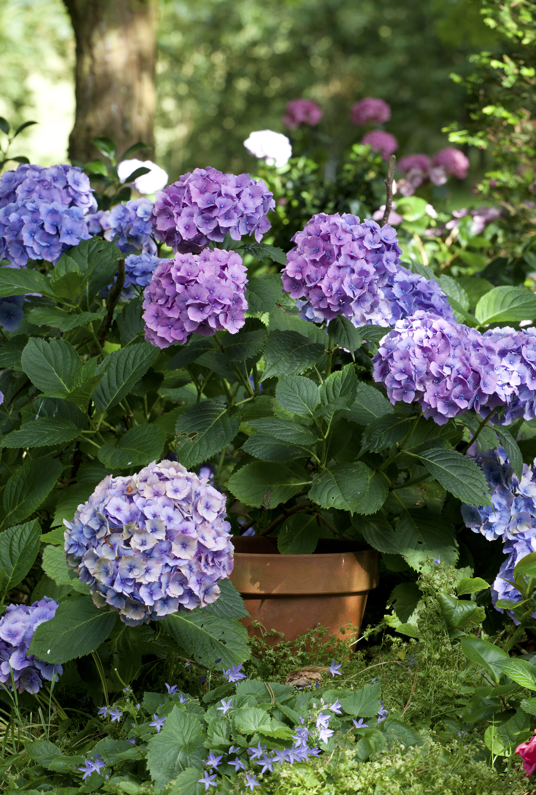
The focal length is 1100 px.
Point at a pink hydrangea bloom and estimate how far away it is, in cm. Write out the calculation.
Pixel: (195, 296)
Endpoints: (145, 327), (245, 269)
Span in the image = √((245 − 145)² + (327 − 269)²) = 116 px
Real span ≈ 13.7 cm
Depth = focal length × real span / span in the image = 1100 × 13.7 / 116 = 129.9 cm
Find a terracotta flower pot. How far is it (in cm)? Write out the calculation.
Pixel: (303, 585)
Endpoints: (232, 582), (375, 587)
Span in the image = √((375 − 232)² + (587 − 582)²) = 143 px
Real span ≈ 17.8 cm
Depth = focal length × real span / span in the image = 1100 × 17.8 / 143 = 136.9 cm
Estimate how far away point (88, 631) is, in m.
1.203
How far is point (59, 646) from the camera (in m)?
1.187
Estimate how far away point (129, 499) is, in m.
1.160
